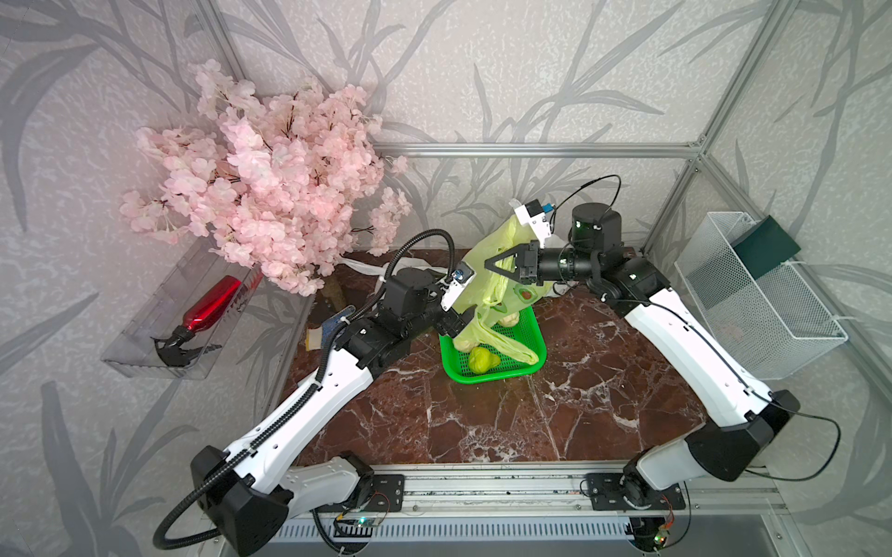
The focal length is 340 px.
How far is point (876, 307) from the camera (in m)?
0.577
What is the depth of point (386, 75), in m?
0.838
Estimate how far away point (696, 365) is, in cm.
44.0
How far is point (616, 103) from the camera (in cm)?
89.0
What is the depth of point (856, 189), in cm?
60.4
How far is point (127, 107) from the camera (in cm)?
57.0
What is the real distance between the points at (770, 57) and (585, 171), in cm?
45.8
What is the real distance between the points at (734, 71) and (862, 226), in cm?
47.4
